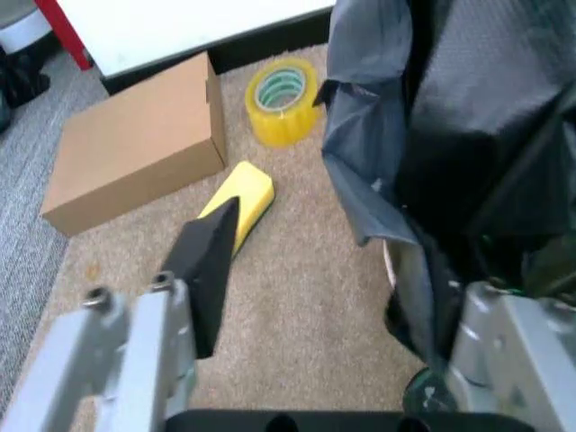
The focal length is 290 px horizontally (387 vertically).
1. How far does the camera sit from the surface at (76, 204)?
Estimated at 0.464 meters.
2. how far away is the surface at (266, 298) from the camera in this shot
0.369 meters or so.
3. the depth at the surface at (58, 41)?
That's 0.856 meters.
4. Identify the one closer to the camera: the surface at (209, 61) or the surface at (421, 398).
Going with the surface at (421, 398).
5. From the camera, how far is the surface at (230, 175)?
0.428 meters.
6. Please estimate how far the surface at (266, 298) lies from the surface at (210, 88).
Best guess: 0.299 meters.
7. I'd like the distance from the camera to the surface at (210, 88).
Close to 0.502 meters.
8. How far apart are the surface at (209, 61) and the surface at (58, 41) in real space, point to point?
Close to 0.645 meters.
